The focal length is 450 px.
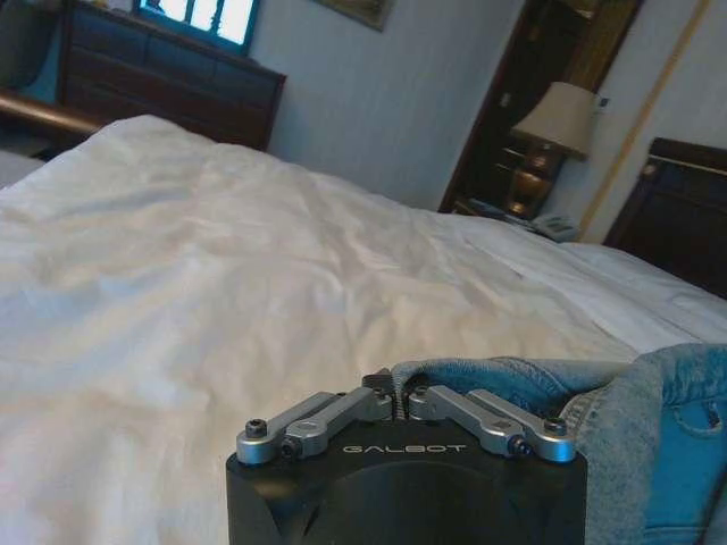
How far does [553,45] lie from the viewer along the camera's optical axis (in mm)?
3278

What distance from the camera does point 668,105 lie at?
2087 mm

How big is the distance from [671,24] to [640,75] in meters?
0.24

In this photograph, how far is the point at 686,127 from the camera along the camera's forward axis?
1.98 metres

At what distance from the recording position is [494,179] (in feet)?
11.72

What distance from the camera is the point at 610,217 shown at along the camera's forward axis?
2.25 metres

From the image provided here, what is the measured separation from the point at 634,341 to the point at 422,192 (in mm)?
3042

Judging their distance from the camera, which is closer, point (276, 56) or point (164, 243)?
point (164, 243)

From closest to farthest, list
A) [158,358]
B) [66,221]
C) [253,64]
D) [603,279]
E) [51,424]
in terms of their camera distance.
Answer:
1. [51,424]
2. [158,358]
3. [66,221]
4. [603,279]
5. [253,64]

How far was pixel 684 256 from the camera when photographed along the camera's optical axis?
1.84 metres

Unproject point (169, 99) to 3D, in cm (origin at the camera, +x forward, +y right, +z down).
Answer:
(256.6, -112.2, -102.8)

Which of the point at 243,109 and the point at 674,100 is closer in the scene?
the point at 674,100

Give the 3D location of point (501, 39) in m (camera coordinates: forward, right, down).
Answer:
(3.419, 1.053, -1.834)

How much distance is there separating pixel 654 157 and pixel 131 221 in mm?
2214

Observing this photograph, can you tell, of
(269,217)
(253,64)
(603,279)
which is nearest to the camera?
(269,217)

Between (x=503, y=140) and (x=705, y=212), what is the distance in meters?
1.92

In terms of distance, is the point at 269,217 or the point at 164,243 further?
the point at 269,217

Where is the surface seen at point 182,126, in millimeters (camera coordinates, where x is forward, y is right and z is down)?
(2636, -1077, -893)

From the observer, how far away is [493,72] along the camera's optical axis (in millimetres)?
3509

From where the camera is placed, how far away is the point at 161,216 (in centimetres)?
66.3

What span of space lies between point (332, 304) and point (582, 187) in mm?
2312

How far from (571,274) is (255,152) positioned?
95.6 centimetres

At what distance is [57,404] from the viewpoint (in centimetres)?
29.6
